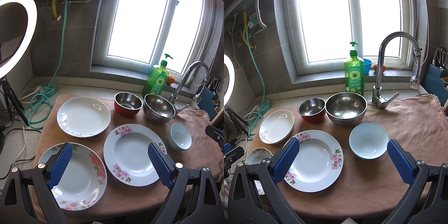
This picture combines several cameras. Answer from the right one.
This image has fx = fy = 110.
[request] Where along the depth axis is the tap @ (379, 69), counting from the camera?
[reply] about 34.8 cm
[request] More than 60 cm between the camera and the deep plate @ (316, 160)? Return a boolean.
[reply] false
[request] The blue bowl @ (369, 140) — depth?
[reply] about 30.1 cm
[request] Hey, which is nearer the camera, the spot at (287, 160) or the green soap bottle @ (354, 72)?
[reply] the spot at (287, 160)
